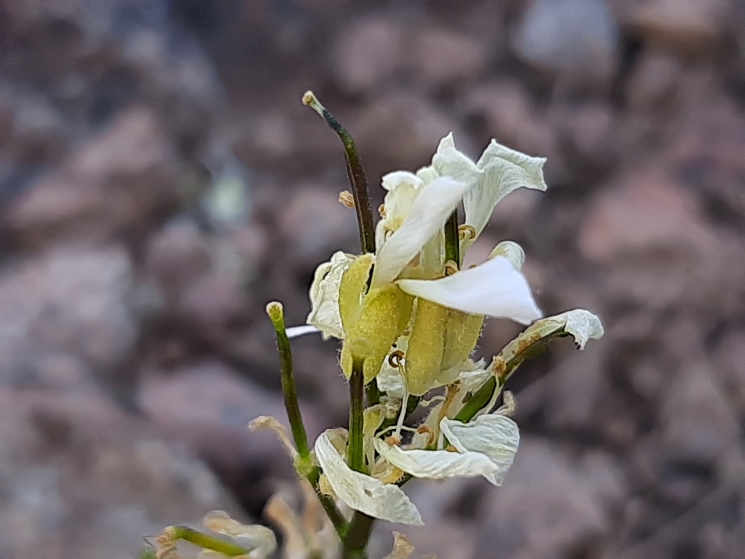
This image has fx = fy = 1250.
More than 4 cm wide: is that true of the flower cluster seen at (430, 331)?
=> no
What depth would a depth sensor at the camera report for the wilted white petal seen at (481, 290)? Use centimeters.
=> 6.9 cm
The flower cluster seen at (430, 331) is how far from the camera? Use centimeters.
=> 7.5 cm
